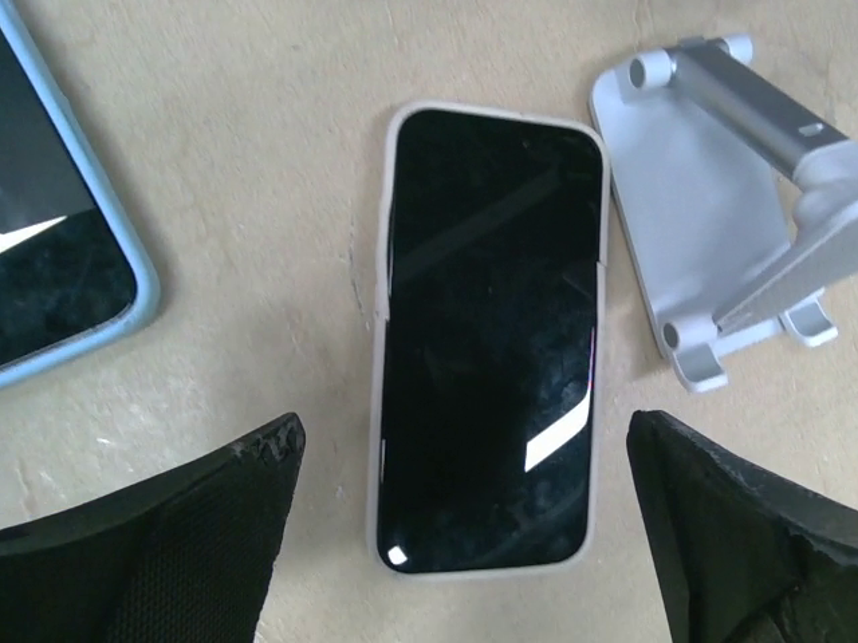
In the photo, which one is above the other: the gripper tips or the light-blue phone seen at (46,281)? the light-blue phone seen at (46,281)
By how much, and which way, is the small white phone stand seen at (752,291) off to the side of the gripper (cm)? right by 8
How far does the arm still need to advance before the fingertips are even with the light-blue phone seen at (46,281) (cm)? 3
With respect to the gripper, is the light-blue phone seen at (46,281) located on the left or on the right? left
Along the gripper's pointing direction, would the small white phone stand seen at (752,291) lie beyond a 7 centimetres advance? no
